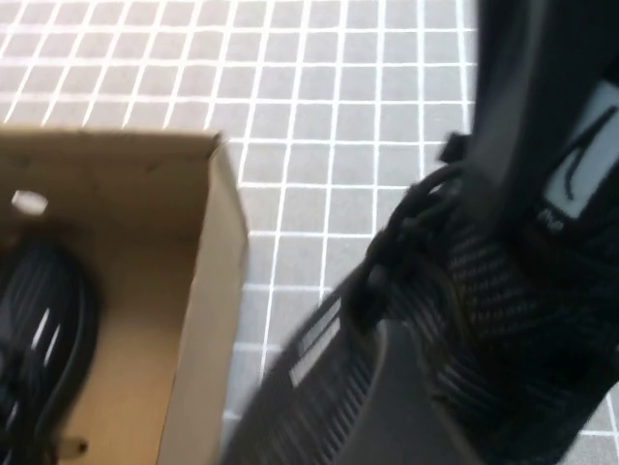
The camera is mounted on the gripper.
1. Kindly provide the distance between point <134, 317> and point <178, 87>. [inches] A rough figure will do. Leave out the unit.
9
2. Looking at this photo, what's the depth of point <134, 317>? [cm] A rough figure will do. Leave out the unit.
44
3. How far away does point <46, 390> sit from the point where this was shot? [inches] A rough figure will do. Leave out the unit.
15
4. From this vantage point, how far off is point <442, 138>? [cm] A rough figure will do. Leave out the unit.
51
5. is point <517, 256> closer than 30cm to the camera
yes
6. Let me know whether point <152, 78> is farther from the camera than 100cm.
no
